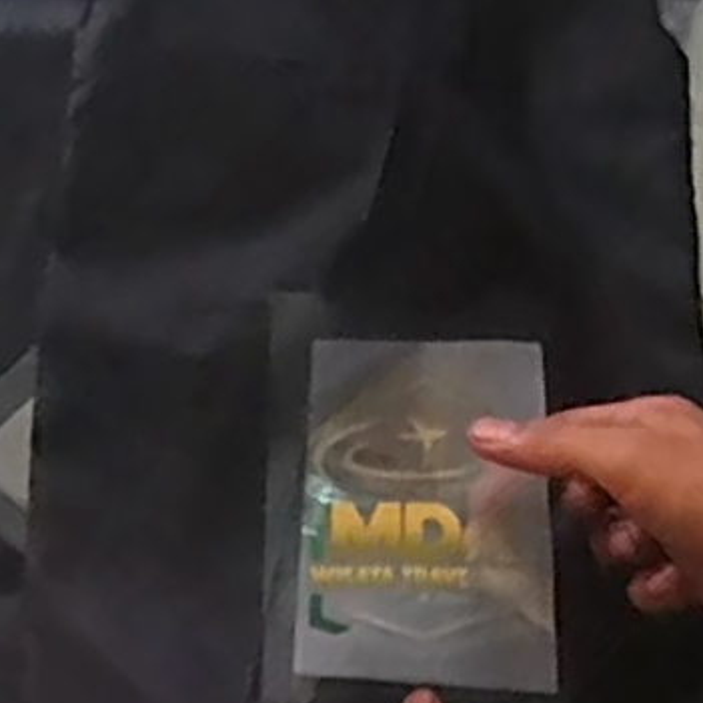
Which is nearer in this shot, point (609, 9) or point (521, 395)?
point (521, 395)

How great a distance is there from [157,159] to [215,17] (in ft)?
0.21

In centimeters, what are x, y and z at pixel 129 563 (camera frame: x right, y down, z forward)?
(-8.3, 8.0, 45.4)

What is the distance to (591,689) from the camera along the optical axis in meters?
0.50

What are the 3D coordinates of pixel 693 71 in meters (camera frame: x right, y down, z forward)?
(0.164, -0.134, 0.588)

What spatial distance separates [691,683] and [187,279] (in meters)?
0.26

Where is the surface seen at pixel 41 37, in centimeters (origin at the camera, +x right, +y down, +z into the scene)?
(-12.0, -12.2, 47.5)

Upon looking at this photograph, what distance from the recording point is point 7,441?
46.4 centimetres

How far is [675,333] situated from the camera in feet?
1.80

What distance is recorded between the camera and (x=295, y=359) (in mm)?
471

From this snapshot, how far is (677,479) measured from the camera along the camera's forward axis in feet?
1.28

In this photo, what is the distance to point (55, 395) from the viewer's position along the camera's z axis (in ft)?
1.53

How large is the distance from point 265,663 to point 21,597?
0.09 metres

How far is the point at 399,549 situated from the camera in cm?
46.5

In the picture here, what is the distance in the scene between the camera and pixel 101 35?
1.571 ft

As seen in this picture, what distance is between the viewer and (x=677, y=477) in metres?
0.39

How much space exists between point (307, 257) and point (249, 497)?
0.10 m

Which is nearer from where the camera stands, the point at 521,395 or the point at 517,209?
the point at 521,395

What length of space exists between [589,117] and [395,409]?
0.621 feet

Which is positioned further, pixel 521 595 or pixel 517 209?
pixel 517 209

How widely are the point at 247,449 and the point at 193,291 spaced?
0.07 m
